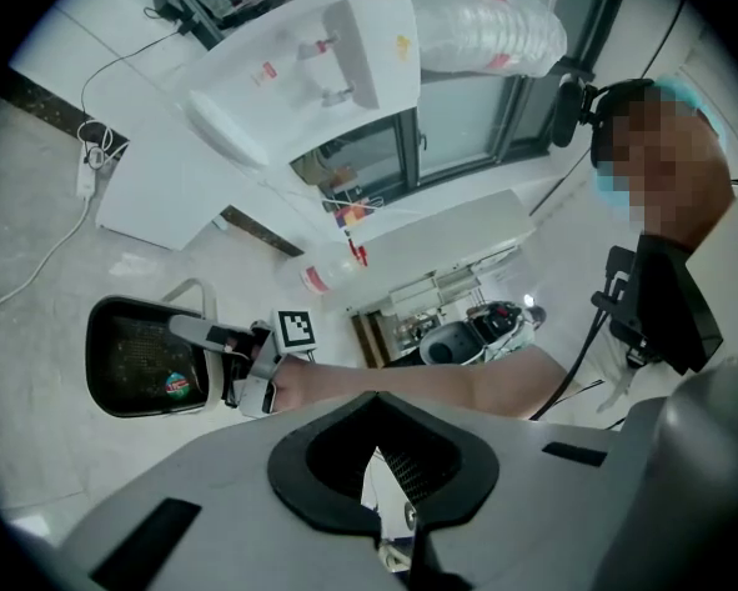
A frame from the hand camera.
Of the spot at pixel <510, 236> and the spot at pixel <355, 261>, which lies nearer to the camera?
The spot at pixel <355, 261>

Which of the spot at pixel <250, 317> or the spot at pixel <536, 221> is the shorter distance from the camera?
The spot at pixel <250, 317>

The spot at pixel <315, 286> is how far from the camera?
About 103.0 cm

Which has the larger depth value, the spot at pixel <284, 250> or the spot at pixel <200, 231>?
The spot at pixel <284, 250>

